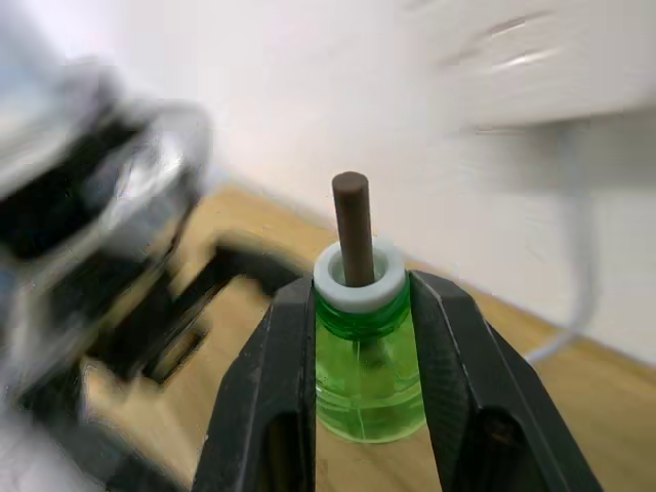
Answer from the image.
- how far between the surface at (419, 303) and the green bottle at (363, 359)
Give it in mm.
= 20
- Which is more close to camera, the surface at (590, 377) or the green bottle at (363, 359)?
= green bottle at (363, 359)
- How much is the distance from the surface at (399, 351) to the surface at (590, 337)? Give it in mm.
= 254
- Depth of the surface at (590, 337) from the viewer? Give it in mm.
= 282
